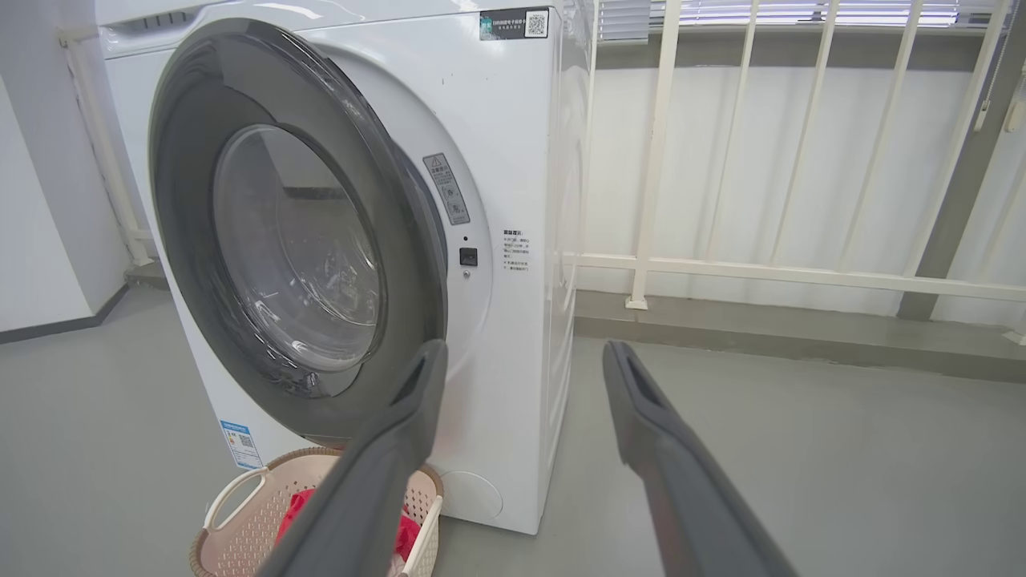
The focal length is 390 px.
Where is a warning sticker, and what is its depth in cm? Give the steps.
Pixel: (436, 163)
Endpoints: (433, 155), (462, 222)
Apparent size = √((462 - 433)² + (222 - 155)²) = 73 px
True size ≈ 8.1 cm
Distance from the camera = focal length · true size / apparent size = 390 · 8.1 / 73 = 43.3 cm
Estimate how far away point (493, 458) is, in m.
0.549
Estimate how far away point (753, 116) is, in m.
1.079
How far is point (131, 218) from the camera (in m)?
1.552
